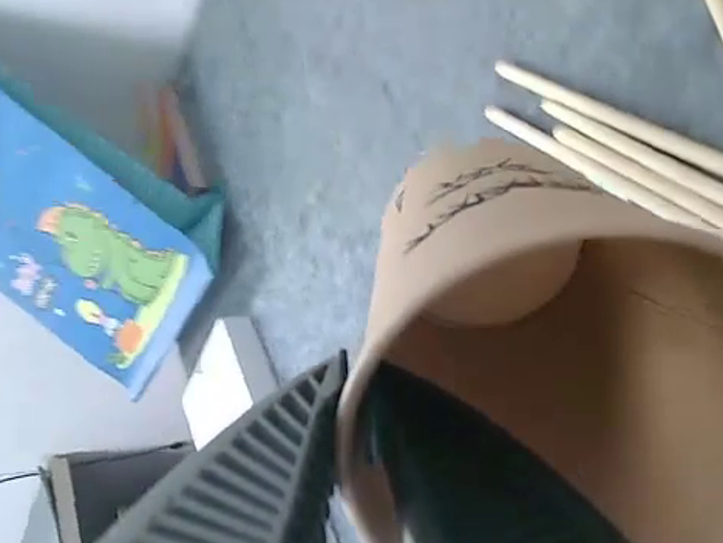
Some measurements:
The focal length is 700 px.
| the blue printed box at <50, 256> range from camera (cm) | 53.6 |
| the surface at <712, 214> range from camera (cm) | 20.1 |
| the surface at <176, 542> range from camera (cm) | 8.7 |
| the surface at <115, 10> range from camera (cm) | 53.0 |
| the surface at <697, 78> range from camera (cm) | 21.0 |
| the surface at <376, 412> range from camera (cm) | 12.0 |
